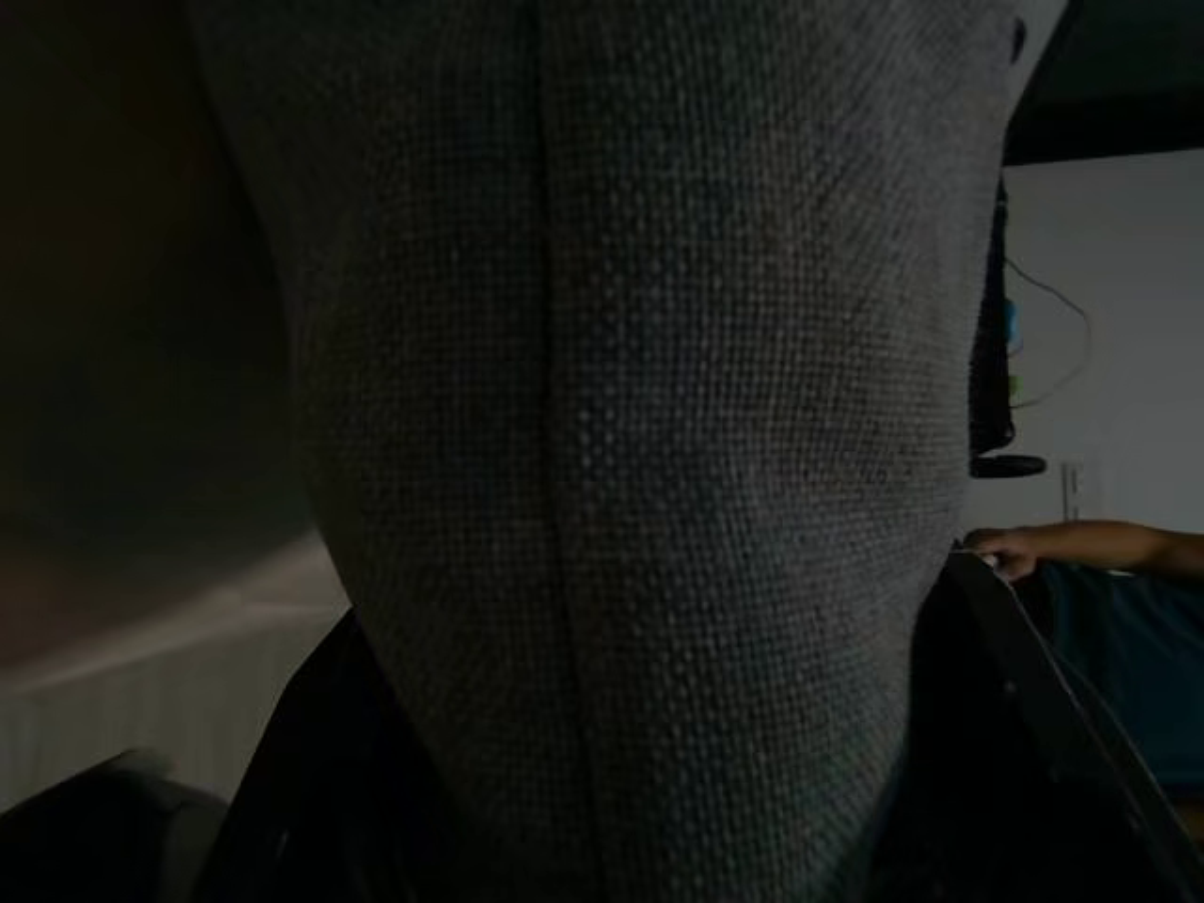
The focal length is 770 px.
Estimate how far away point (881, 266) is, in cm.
6.0
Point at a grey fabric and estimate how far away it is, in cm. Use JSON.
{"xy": [629, 264], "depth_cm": 5.4}
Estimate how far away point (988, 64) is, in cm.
7.0
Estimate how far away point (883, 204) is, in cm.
6.0
